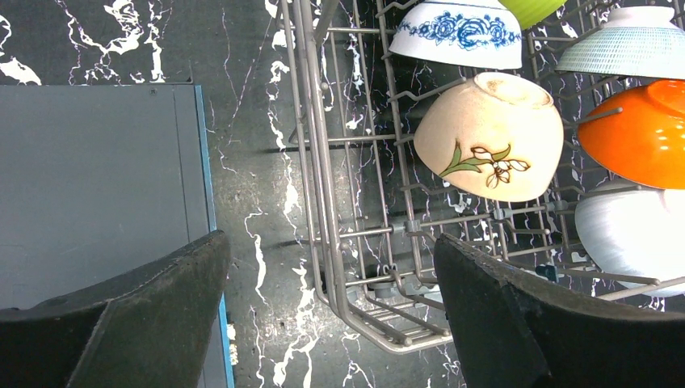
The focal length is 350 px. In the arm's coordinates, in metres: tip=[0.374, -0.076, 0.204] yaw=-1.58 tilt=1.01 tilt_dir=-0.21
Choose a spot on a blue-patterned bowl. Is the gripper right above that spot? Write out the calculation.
Blue-patterned bowl: pixel (636, 48)
Where the gripper would land: (270, 235)
Offset right in the image ≈ 0.292 m
Offset up in the image ≈ 0.164 m
Image right, in the arm's axes = (cos(yaw), sin(yaw)) = (cos(-1.58), sin(-1.58)) = (-0.009, -1.000)
Image up, in the arm's axes = (-sin(yaw), cos(yaw)) = (1.000, -0.009)
Move = offset right × image right + offset up × image up = 0.292 × (-0.009, -1.000) + 0.164 × (1.000, -0.009) = (0.161, -0.293) m
New position = tip + move = (0.374, -0.076) + (0.161, -0.293) = (0.535, -0.369) m
Length of the move = √(0.161² + (-0.293)²) = 0.334 m
Lined up (within 0.02 m)? 0.334 ≥ 0.02, so no
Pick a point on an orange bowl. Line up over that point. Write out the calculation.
Orange bowl: pixel (633, 139)
Where the gripper would land: (270, 235)
Offset right in the image ≈ 0.293 m
Offset up in the image ≈ 0.085 m
Image right, in the arm's axes = (cos(yaw), sin(yaw)) = (cos(-1.58), sin(-1.58)) = (-0.009, -1.000)
Image up, in the arm's axes = (-sin(yaw), cos(yaw)) = (1.000, -0.009)
Move = offset right × image right + offset up × image up = 0.293 × (-0.009, -1.000) + 0.085 × (1.000, -0.009) = (0.082, -0.294) m
New position = tip + move = (0.374, -0.076) + (0.082, -0.294) = (0.456, -0.370) m
Length of the move = √(0.082² + (-0.294)²) = 0.305 m
Lined up before moving (within 0.02 m)? 0.305 ≥ 0.02, so no
